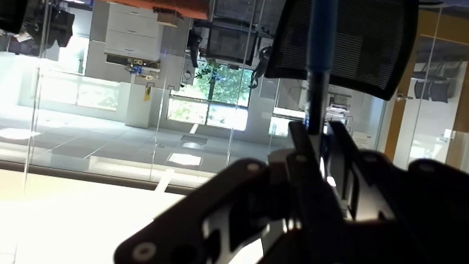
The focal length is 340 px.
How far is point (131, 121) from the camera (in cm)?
552.9
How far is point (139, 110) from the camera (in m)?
5.504
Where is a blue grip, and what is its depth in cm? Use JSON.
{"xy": [325, 18], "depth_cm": 15.2}
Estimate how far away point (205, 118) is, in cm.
548.1
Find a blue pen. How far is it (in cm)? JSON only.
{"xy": [316, 101], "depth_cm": 16.1}
